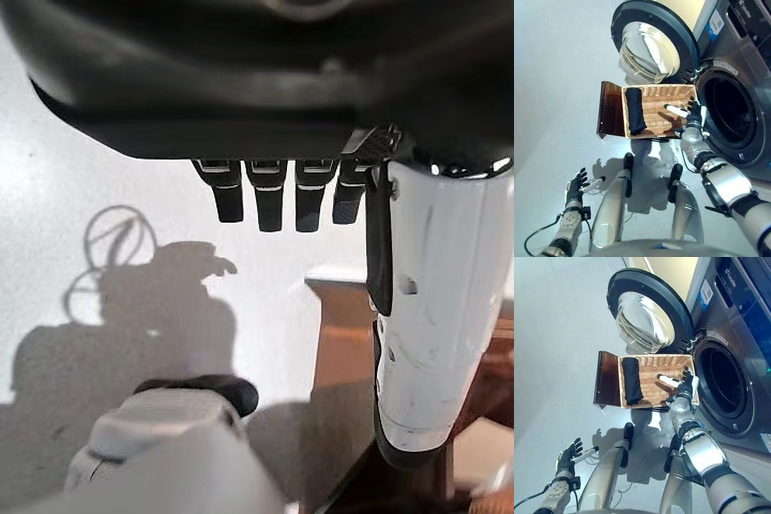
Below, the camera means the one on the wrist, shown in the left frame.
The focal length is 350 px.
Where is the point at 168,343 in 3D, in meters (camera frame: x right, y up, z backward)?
(-0.130, -0.128, -0.535)

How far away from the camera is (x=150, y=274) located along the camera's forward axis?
1.791 ft

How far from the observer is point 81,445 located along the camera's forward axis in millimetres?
481

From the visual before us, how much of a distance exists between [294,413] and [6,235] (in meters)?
0.491

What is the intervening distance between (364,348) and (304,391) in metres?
0.136

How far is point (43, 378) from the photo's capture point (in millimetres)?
489

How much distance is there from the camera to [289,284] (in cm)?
60.5

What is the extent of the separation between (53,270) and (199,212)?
22.0 centimetres

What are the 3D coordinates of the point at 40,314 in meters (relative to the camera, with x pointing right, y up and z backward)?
(-0.290, -0.077, -0.503)

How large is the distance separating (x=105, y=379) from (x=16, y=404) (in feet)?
0.334

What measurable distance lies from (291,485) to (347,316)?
0.282 meters

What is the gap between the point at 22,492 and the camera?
459mm

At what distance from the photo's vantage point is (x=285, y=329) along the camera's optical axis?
588 mm

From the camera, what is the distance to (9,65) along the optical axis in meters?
0.556

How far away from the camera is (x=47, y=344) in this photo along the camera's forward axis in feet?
1.632

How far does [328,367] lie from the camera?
59.4 centimetres

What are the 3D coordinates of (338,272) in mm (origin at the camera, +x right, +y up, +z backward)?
(153, -29, -637)

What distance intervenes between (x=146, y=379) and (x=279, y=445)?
0.757ft
